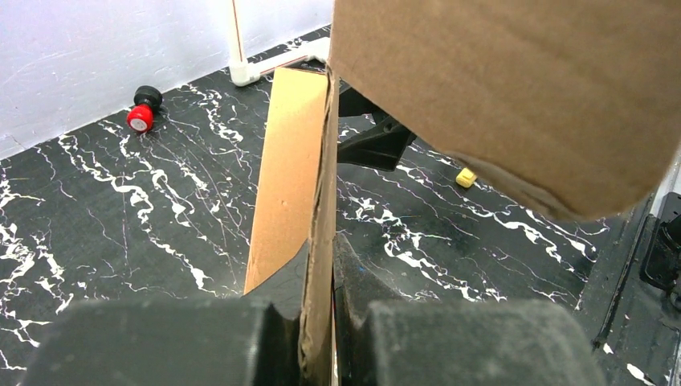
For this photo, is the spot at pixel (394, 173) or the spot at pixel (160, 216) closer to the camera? the spot at pixel (160, 216)
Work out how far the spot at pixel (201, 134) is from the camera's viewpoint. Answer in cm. 55.7 centimetres
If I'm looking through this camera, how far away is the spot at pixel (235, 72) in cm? 62.7 centimetres
